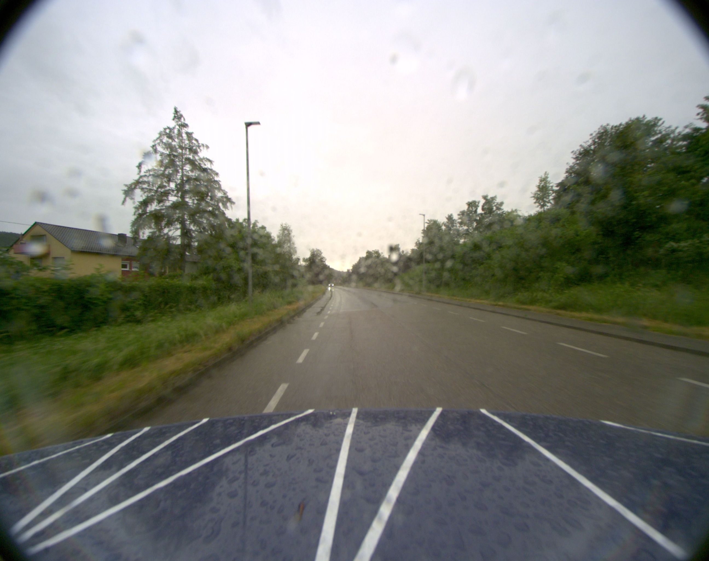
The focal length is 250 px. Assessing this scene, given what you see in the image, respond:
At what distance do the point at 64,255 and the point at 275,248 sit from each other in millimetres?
22087

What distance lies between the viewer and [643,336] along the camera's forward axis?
632 centimetres

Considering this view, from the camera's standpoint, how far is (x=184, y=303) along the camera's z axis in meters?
10.9

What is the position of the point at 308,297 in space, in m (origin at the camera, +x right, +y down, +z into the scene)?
(-4.04, 1.25, 21.42)

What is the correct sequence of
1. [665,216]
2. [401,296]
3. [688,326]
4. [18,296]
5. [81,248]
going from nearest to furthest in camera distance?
[18,296], [688,326], [665,216], [401,296], [81,248]

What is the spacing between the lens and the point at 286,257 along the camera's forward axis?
3426cm

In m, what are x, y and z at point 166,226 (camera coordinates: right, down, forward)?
(-11.19, -3.32, 14.73)

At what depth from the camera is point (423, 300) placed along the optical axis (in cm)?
1890

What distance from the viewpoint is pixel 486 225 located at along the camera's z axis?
30376mm

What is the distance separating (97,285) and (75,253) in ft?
101

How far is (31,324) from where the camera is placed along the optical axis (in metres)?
5.98

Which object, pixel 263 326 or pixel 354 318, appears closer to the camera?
pixel 263 326

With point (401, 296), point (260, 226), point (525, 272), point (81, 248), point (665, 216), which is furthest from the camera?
point (260, 226)

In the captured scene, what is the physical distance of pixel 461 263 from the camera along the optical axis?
71.4ft

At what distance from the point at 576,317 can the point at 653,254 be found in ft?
15.7

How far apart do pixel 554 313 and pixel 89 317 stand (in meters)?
15.4

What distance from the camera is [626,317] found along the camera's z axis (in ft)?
25.9

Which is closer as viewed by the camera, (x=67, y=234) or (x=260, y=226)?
(x=67, y=234)

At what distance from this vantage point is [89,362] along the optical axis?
13.3 ft

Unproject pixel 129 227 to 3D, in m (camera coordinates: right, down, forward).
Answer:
(-14.11, -3.49, 15.54)

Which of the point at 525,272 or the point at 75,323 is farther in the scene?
the point at 525,272

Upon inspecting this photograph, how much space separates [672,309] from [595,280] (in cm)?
530

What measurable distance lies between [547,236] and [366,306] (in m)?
10.8
